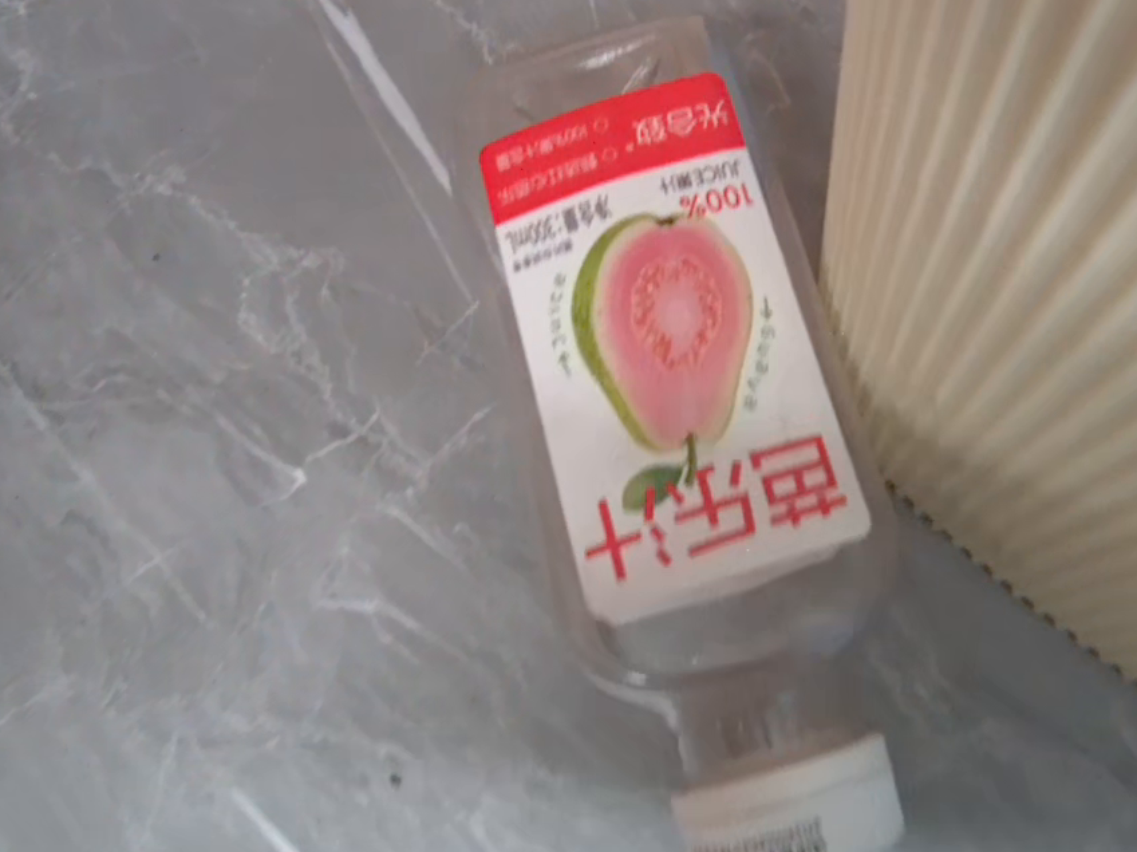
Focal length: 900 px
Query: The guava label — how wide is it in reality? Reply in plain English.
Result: For the guava label, the width is 5.1 cm.
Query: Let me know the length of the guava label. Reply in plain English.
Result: Based on the photo, the length of the guava label is estimated at 9.3 cm.
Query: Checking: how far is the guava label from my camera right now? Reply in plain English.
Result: The distance from the camera to the guava label is 16.4 cm.
